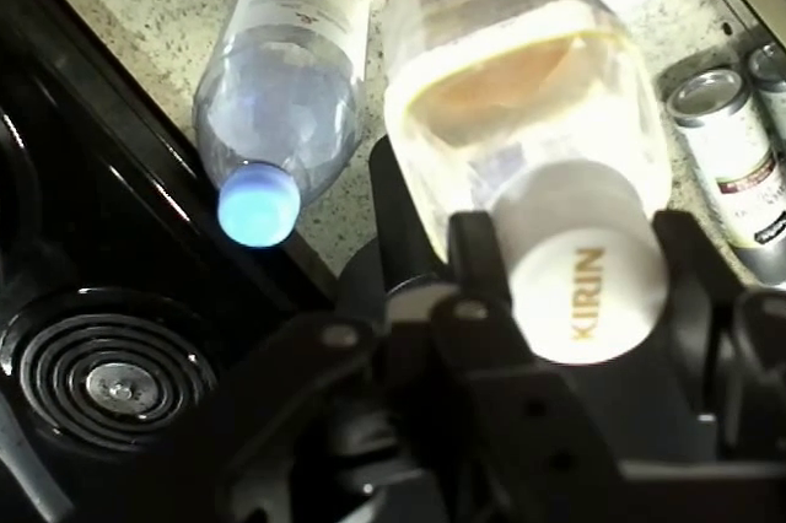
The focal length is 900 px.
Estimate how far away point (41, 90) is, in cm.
55.3
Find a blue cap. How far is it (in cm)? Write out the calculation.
Position in the image: (260, 198)
Endpoints: (259, 163), (259, 247)
Apparent span = 247 − 163 = 84 px
Real span ≈ 3.4 cm
Depth = focal length × real span ÷ apparent span = 900 × 3.4 ÷ 84 = 36.4 cm
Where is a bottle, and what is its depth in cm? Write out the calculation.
Position in the image: (278, 100)
Endpoints: (199, 83), (360, 95)
Apparent span = √((360 − 199)² + (95 − 83)²) = 161 px
Real span ≈ 7.3 cm
Depth = focal length × real span ÷ apparent span = 900 × 7.3 ÷ 161 = 40.8 cm
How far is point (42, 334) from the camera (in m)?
0.65
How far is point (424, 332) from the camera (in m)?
0.13
